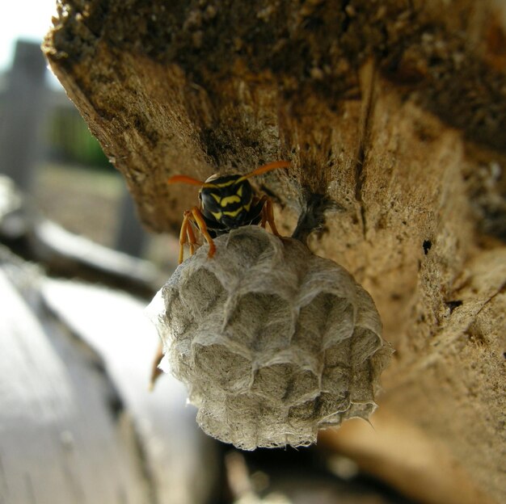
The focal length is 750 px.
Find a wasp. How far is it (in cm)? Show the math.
Pixel: (222, 214)
Edges: (151, 387), (276, 161)
Apparent size = sqrt((276 - 151)^2 + (387 - 161)^2) = 258 px
Physical size: about 1.8 cm
Distance from the camera = focal length * physical size / apparent size = 750 * 1.8 / 258 = 5.2 cm
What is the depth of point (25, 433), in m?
0.066
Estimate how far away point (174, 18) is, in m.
0.043
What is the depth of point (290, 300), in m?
0.047
